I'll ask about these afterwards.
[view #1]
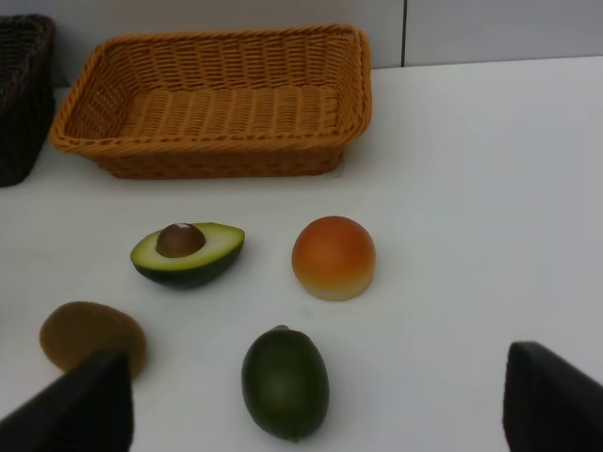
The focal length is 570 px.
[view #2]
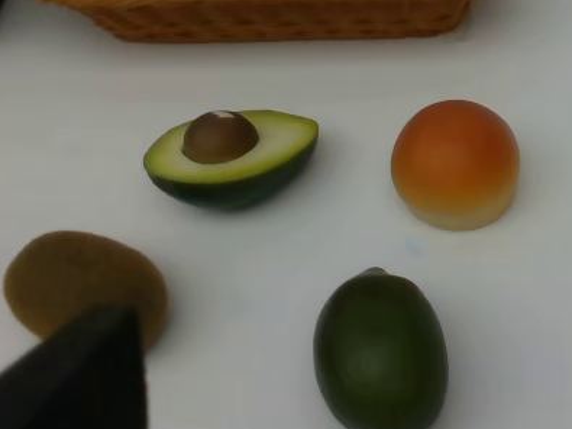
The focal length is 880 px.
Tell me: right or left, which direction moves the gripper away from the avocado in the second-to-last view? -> Right.
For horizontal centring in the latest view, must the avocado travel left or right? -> Left.
